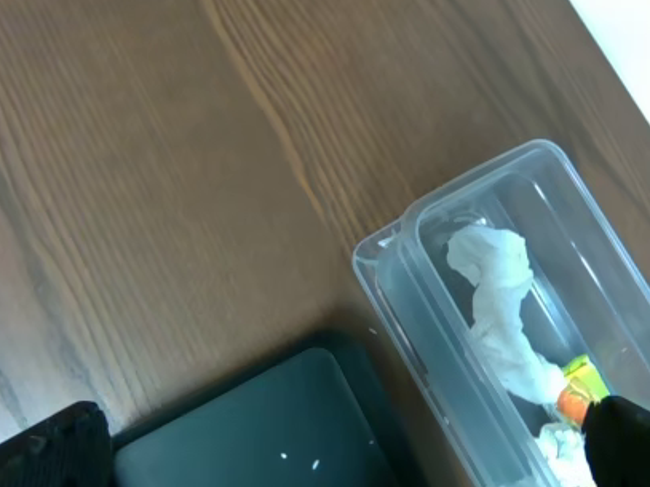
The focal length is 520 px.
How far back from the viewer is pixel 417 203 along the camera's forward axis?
15.06 inches

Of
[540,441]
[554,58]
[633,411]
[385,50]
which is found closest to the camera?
[633,411]

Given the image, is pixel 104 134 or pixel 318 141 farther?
pixel 318 141

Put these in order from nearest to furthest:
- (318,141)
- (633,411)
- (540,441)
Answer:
(633,411) < (540,441) < (318,141)

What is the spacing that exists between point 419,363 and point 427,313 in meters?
0.04

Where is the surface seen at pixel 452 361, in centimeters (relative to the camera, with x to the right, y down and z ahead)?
(9.2, 8.5, 37.1)

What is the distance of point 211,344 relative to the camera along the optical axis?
0.36 meters

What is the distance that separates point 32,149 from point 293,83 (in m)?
0.20

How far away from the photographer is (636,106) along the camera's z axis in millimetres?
512

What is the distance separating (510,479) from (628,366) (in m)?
0.16

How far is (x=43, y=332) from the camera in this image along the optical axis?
0.34 metres

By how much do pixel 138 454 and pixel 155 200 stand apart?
17.1 cm

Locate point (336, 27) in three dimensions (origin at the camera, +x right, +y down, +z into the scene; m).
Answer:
(0.010, -0.188, 0.453)

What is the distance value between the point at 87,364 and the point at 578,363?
35.7 cm

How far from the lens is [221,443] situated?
1.120ft

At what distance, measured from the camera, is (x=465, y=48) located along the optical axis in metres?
0.48

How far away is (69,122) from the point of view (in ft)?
1.24

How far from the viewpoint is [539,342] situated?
0.42 metres

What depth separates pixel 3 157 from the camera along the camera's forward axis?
0.36 meters

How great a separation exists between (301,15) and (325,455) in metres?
0.36

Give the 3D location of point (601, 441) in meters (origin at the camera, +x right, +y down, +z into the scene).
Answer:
(0.046, 0.033, 0.085)

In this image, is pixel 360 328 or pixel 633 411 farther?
pixel 360 328
